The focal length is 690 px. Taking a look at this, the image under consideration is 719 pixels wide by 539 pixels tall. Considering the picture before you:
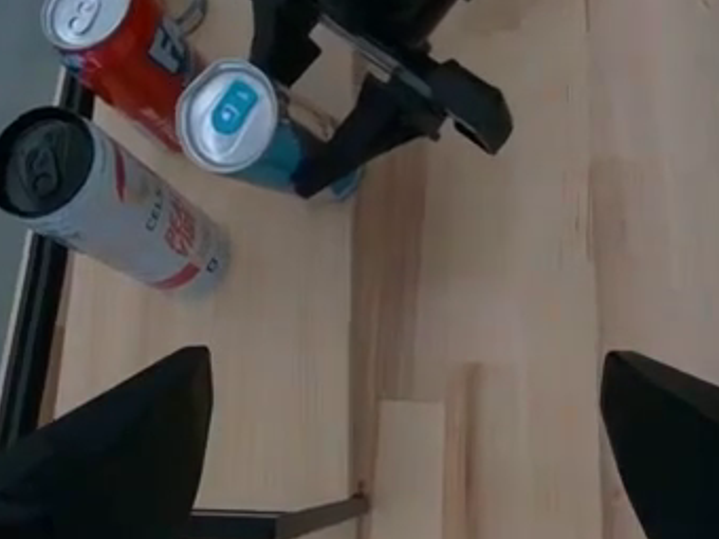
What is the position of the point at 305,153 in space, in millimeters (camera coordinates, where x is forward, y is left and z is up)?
(346, 27, 59)

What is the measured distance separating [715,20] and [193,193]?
1.240ft

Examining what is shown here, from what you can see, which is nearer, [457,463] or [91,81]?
[91,81]

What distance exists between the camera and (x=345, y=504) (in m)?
0.379

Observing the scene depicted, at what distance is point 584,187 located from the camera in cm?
45.5

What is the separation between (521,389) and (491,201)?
0.128m

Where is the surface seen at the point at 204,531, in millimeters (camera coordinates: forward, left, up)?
(271, 61, -104)

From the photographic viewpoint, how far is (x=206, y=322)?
17.20 inches

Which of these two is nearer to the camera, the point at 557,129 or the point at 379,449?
the point at 379,449

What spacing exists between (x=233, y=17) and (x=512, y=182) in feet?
0.773

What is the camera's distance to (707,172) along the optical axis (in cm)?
44.0

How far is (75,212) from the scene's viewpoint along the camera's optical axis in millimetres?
308

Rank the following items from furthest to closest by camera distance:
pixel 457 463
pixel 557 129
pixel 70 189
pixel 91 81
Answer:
1. pixel 557 129
2. pixel 457 463
3. pixel 91 81
4. pixel 70 189

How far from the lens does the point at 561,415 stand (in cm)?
41.9

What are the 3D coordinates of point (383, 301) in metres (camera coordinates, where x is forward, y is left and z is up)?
(0.463, -0.017, -0.021)

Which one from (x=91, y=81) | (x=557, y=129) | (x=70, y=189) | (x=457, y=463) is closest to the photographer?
(x=70, y=189)

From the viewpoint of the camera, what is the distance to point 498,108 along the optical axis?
315 mm

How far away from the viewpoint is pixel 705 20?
18.47 inches

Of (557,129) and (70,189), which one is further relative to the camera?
(557,129)

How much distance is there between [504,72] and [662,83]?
10.7 centimetres

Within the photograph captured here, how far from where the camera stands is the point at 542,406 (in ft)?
1.386

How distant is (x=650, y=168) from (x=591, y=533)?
0.768 ft

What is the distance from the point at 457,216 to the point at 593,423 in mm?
159
